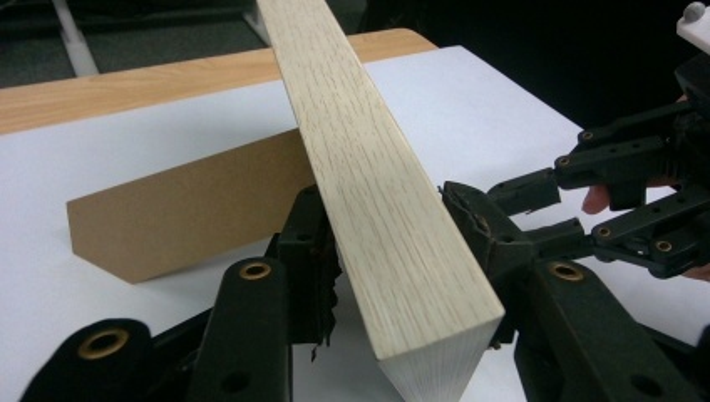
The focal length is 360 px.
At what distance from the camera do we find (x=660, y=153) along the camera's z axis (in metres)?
0.185

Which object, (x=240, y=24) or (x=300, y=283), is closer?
(x=300, y=283)

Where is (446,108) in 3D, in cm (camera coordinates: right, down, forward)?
(11.1, -11.3, 44.1)

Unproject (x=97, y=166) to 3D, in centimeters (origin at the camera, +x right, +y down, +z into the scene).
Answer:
(-20.3, -2.7, 28.4)

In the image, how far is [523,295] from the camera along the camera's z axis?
75 millimetres

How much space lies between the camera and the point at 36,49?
130.7cm

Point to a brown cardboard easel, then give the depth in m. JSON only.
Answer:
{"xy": [183, 215], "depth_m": 0.198}

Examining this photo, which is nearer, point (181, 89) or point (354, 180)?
point (354, 180)

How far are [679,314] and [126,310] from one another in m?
0.418

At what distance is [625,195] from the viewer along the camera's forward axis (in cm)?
20.8

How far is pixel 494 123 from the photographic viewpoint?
440 mm

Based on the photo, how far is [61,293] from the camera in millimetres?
218

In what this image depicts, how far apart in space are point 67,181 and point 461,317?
31.4cm

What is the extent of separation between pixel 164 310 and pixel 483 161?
32.0cm

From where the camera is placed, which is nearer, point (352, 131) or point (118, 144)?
point (352, 131)

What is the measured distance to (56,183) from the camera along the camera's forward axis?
0.267m

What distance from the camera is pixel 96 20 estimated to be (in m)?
1.461

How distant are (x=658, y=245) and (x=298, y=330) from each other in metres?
0.171
